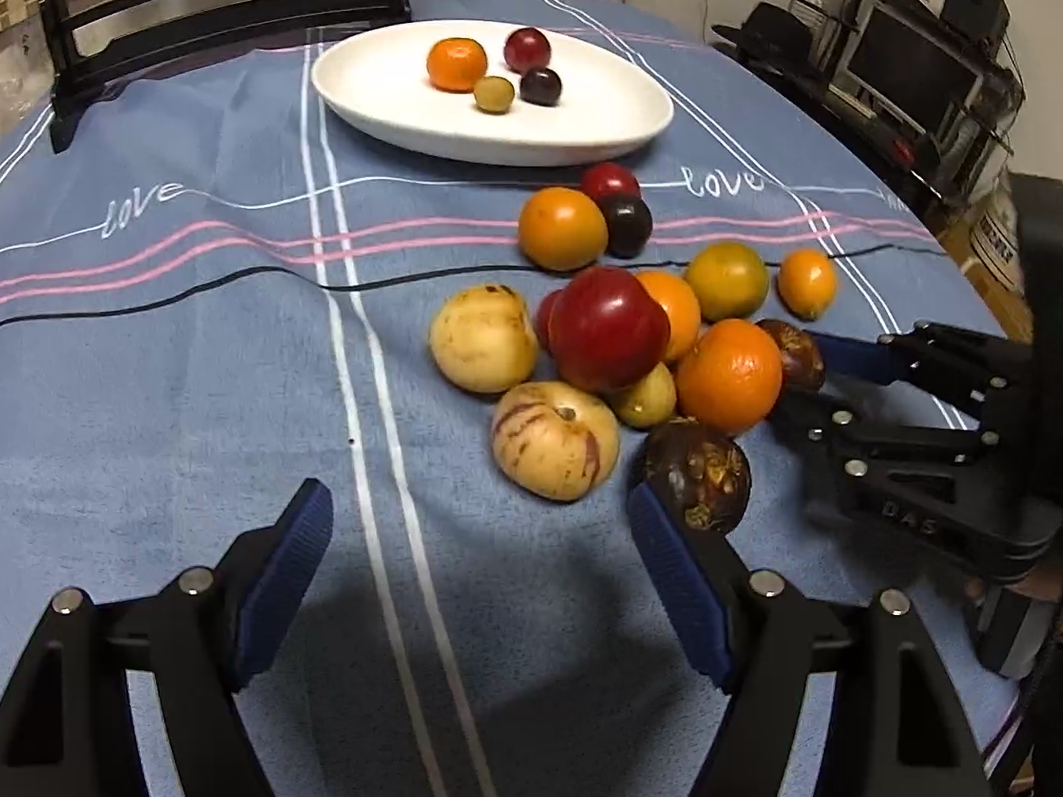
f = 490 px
Compared with the dark mangosteen, which side edge of the frame is the red apple farther from, right or left? Answer: Right
If the robot kept only the left half of the image, would the part of the black stand seen at (x=227, y=13) still be visible? Answer: Yes
Is a left pan the correct fix for the dark mangosteen being off-centre? Answer: No
